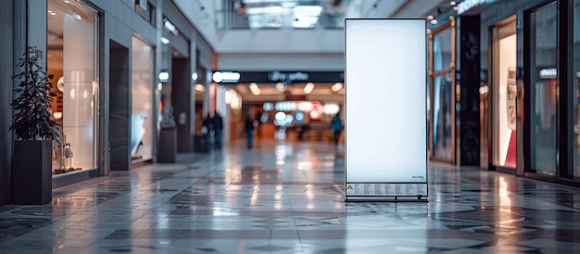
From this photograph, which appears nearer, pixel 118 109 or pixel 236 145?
pixel 118 109

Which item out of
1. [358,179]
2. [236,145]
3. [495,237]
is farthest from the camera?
[236,145]

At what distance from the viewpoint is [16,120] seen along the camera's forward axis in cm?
966

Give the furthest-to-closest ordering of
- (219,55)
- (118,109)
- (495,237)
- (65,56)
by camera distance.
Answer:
(219,55)
(118,109)
(65,56)
(495,237)

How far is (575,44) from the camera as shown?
13242 millimetres

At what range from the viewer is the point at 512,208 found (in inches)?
387

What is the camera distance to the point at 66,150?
1359cm

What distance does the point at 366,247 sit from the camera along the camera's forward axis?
260 inches

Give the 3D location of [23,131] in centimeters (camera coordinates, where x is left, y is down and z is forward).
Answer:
(358, 6, 965)

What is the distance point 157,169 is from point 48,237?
1089cm

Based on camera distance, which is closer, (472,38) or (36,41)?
(36,41)

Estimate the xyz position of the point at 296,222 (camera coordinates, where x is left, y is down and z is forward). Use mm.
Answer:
(-70, 1098, 8289)

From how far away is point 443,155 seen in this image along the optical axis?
71.7 ft

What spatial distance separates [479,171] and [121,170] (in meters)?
8.80

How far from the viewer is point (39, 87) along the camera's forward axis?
9.80m

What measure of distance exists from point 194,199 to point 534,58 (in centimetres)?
834

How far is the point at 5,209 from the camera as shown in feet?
30.8

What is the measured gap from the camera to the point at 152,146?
799 inches

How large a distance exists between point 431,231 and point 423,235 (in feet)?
1.15

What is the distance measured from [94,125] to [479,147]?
10442 millimetres

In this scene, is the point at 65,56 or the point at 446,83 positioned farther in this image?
the point at 446,83

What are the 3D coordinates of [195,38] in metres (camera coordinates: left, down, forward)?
(3.53, -3.29, 26.62)

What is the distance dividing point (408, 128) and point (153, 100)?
11.2 m
